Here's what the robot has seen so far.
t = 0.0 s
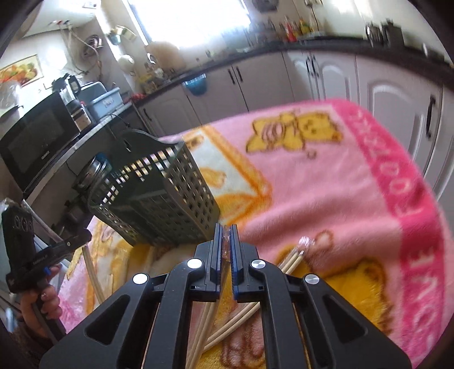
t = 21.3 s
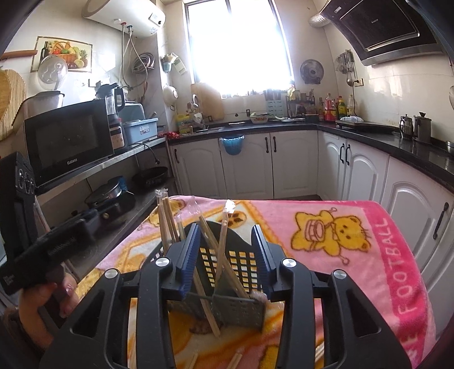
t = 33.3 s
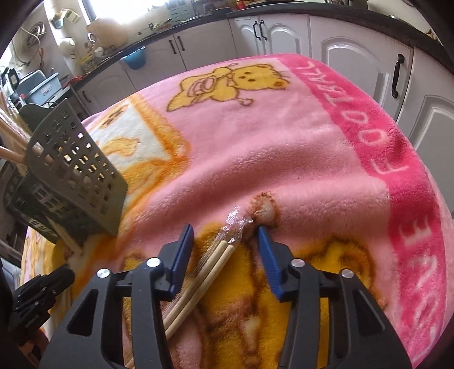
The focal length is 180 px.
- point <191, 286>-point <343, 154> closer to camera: point <191, 286>
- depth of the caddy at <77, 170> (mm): 105
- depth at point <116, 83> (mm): 933
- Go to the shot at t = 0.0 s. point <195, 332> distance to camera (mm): 142
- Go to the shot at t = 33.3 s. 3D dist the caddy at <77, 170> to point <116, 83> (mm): 1302
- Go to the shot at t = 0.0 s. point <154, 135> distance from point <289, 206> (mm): 1475
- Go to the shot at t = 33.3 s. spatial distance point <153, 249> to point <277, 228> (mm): 97
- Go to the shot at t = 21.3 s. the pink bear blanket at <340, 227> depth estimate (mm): 372
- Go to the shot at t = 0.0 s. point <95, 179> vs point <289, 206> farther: point <95, 179>
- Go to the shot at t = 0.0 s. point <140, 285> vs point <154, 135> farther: point <154, 135>
